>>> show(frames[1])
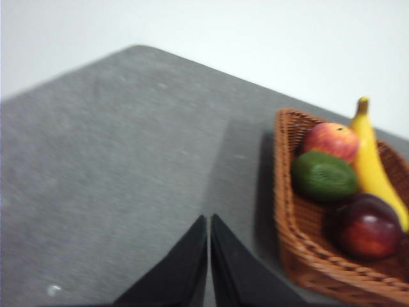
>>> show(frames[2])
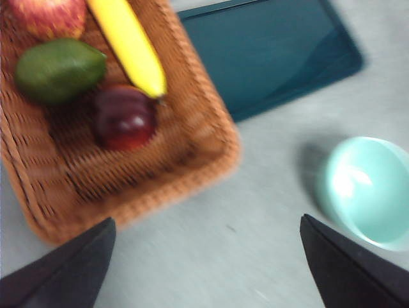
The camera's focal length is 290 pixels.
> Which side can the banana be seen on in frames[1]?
right
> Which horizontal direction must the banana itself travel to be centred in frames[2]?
right
